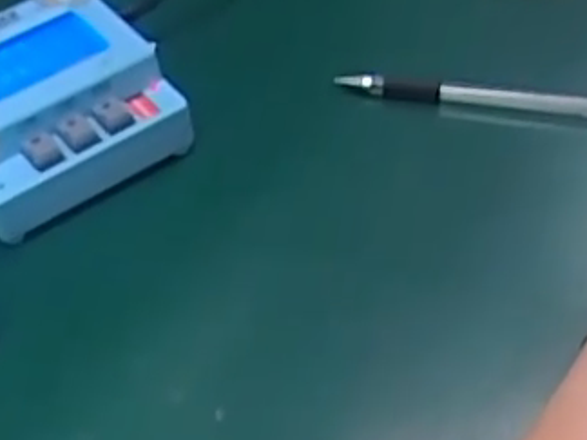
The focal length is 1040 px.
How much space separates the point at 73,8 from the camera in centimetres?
50.1

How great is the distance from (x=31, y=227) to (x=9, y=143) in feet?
0.13

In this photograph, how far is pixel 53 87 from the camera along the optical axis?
46.1 centimetres

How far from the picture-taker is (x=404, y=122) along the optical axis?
506 millimetres

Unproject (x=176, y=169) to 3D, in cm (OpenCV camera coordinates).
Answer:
(-5.6, -2.4, 49.8)

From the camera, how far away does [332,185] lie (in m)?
0.51

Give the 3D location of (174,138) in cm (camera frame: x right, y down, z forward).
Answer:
(-5.5, -3.8, 48.3)

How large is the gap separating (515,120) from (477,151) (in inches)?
0.91

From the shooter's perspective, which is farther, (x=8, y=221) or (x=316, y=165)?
(x=316, y=165)

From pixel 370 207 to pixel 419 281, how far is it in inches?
1.71

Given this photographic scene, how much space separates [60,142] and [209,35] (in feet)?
0.50

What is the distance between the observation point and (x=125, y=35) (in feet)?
1.57

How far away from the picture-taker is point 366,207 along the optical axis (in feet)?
1.65

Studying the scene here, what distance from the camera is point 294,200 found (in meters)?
0.51

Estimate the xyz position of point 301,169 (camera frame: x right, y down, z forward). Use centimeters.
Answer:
(0.4, -2.5, 51.0)

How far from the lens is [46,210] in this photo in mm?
464

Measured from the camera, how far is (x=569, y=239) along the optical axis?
487 mm

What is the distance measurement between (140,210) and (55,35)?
0.09m

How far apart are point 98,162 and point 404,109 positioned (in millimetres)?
149

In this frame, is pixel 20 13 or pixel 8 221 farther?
pixel 20 13

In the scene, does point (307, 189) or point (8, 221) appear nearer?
point (8, 221)
